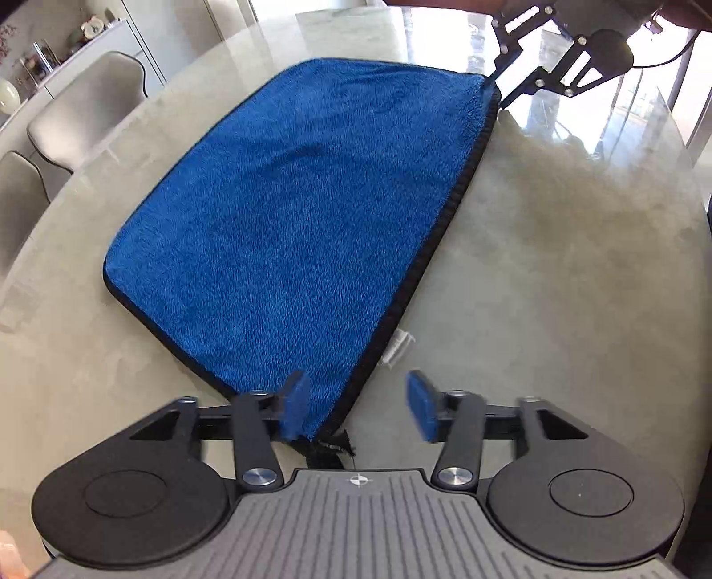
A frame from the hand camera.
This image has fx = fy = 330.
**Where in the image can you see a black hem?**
column 426, row 256

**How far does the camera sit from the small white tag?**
The small white tag sits about 178mm away.

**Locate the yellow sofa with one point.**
I don't see a yellow sofa.

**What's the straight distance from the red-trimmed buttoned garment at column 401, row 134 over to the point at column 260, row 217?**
I'd need a view that shows the red-trimmed buttoned garment, and this one doesn't.

